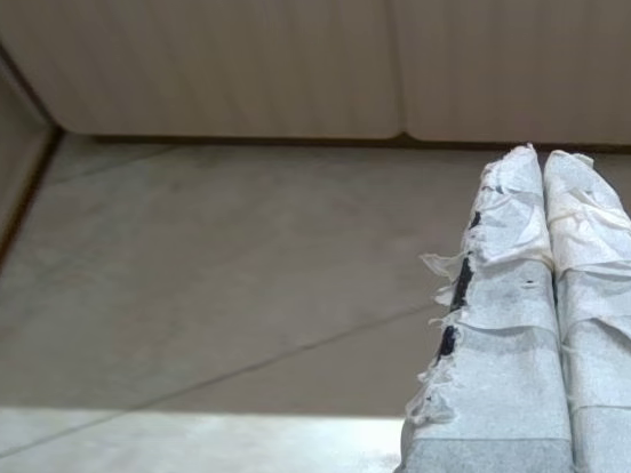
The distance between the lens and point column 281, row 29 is 78.5cm.
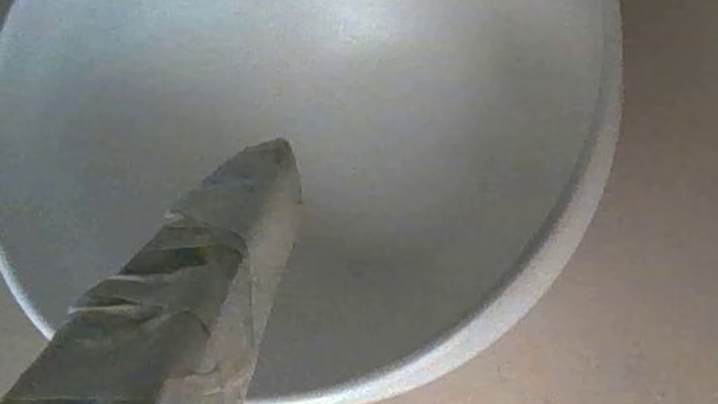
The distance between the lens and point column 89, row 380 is 8.7cm.
